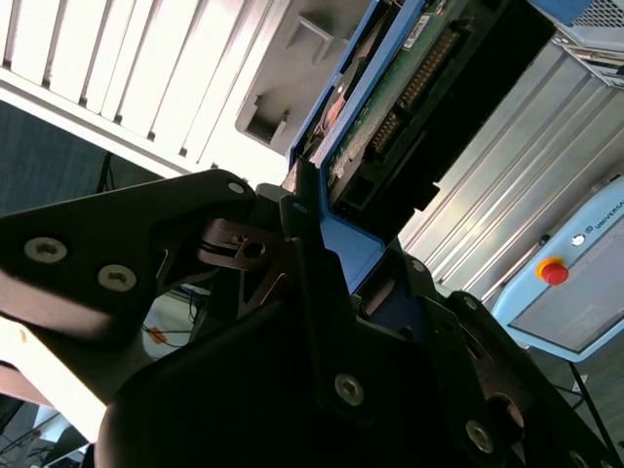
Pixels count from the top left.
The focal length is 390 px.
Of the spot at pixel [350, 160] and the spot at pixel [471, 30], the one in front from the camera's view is the spot at pixel [471, 30].
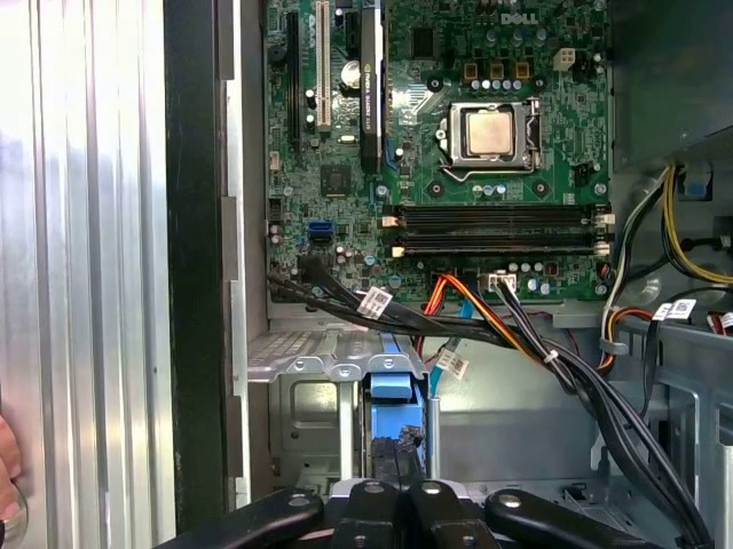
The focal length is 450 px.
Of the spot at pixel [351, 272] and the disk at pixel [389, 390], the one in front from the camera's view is the disk at pixel [389, 390].
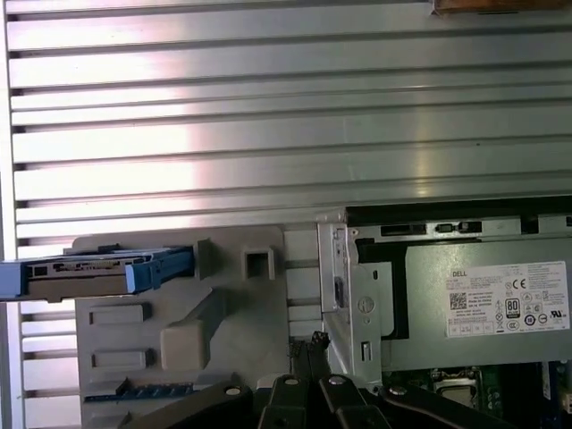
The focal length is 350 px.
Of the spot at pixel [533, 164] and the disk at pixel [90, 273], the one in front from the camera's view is the disk at pixel [90, 273].
